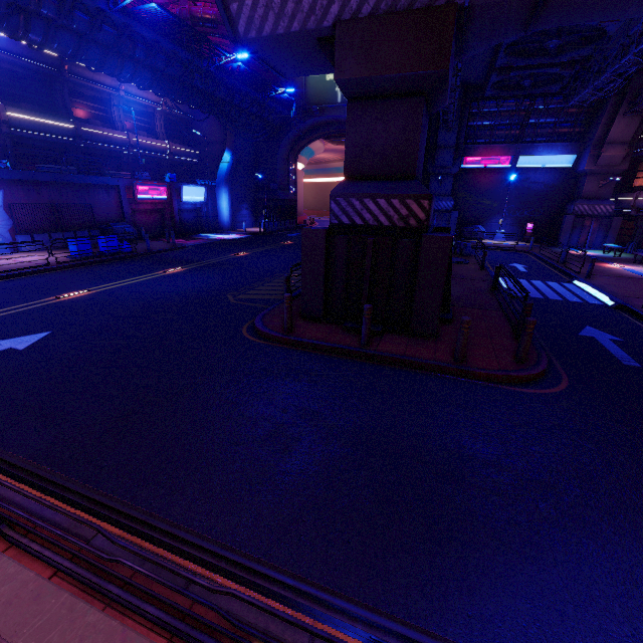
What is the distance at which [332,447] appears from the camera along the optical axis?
16.6ft

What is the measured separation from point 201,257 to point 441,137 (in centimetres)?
2391

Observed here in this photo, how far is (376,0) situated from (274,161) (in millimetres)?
33932

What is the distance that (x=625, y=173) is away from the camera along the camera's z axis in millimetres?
28766

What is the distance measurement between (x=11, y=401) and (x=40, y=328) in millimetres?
4205

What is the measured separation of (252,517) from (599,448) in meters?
5.49

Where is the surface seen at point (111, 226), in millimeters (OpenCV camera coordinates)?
(-15447, -6968, 23594)

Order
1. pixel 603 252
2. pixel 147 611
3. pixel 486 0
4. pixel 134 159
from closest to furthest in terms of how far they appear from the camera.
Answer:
pixel 147 611, pixel 486 0, pixel 603 252, pixel 134 159

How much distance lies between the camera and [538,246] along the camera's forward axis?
2934cm

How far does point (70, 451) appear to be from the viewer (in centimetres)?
484

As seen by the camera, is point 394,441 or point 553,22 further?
point 553,22

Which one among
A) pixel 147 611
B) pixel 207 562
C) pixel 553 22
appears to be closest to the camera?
pixel 207 562

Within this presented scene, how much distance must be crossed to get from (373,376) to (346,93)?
7.22 metres

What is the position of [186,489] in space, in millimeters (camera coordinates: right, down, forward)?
(-1791, 2231, 4262)

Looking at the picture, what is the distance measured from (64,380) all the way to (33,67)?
100 feet

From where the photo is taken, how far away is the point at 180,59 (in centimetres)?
2197

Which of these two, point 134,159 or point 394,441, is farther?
point 134,159

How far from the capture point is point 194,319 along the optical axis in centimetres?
1014

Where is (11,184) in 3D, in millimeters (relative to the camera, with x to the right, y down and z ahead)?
(-18393, -8138, 19078)

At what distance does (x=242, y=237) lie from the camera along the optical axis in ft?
104

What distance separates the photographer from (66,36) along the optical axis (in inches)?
650

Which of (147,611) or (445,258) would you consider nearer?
(147,611)

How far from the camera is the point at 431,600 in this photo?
3146 millimetres
